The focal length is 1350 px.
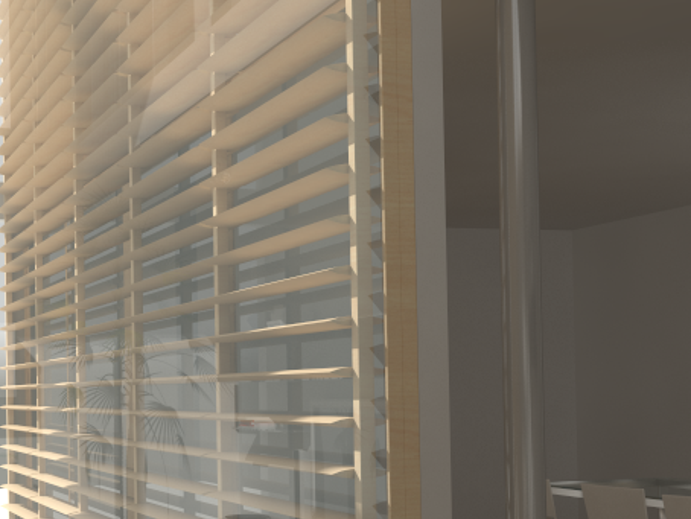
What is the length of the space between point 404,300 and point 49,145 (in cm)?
114

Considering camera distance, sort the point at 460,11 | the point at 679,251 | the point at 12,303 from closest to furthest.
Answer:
the point at 12,303 < the point at 460,11 < the point at 679,251

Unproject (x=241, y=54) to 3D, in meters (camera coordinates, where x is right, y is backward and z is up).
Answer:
(-0.30, -3.94, 0.59)

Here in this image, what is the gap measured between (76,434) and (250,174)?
902 millimetres

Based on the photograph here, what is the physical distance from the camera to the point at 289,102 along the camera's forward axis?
3983 mm

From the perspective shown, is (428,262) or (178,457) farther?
(428,262)

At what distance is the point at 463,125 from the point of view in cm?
742

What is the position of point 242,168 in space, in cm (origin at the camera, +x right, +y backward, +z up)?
(-30, -391, 26)

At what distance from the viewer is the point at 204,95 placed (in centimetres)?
388

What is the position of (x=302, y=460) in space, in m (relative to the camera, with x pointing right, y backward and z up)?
(-0.12, -3.89, -0.58)

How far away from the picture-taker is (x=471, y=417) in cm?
1202

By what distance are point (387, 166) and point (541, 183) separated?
5.68 metres

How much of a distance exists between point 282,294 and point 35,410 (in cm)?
79

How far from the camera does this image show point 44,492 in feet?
11.8

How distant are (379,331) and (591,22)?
1.98 m

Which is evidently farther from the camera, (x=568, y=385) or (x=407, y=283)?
(x=568, y=385)

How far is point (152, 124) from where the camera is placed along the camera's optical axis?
3813mm

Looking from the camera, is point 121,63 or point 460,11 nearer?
point 121,63

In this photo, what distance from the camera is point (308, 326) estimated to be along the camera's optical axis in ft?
12.9

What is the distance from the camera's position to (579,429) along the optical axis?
1239 centimetres

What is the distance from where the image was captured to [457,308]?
1207 cm

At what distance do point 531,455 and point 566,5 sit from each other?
73.9 inches

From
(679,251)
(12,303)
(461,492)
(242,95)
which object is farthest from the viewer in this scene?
(461,492)
